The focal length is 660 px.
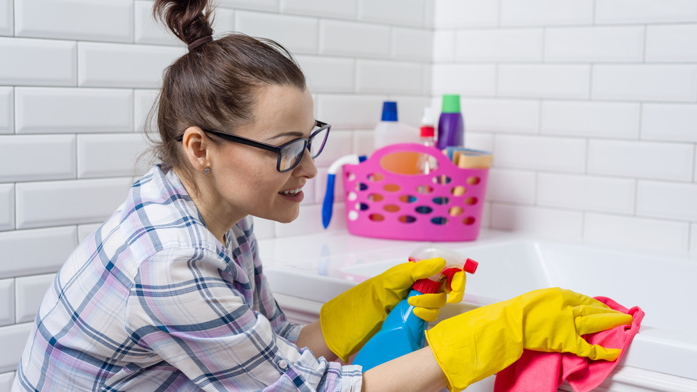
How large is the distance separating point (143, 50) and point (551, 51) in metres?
0.97

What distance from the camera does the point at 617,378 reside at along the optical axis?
91 cm

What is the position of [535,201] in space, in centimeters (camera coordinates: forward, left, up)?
(170, -48, -1)

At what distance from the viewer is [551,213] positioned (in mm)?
1676

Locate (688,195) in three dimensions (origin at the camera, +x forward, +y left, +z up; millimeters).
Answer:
(1482, -760, 2)

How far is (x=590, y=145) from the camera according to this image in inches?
62.9

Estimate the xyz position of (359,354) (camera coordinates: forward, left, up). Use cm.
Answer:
(105, -2, -25)

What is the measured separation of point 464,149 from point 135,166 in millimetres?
759

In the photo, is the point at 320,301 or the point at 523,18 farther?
the point at 523,18

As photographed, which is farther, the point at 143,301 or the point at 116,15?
the point at 116,15

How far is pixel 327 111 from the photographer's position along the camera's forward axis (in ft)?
5.29

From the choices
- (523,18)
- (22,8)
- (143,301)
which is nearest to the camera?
(143,301)

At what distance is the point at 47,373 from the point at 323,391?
38 cm

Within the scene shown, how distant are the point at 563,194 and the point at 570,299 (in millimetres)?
767

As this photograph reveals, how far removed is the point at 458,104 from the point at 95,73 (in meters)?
0.86

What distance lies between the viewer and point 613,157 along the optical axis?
5.14ft

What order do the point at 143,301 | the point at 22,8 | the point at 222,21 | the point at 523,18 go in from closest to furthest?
1. the point at 143,301
2. the point at 22,8
3. the point at 222,21
4. the point at 523,18

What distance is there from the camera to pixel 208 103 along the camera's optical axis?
91 cm

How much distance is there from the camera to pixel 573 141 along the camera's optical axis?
5.32 ft

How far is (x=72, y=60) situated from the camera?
1199mm

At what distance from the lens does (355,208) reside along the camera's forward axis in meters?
1.62

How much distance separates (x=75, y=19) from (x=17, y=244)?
41 centimetres

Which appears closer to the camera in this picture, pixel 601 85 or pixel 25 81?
pixel 25 81
